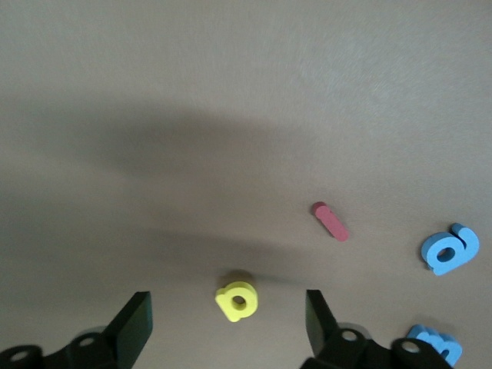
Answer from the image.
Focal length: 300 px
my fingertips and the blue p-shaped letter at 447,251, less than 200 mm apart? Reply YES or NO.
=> YES
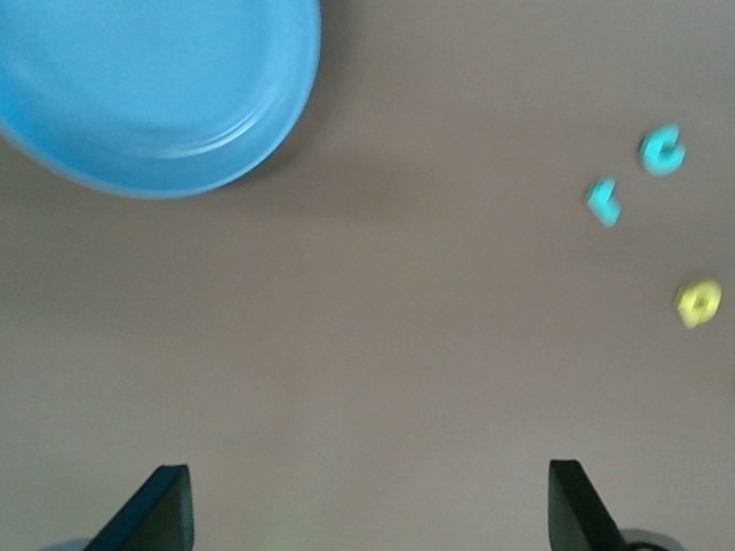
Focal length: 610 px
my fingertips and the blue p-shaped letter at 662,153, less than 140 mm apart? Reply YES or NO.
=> NO
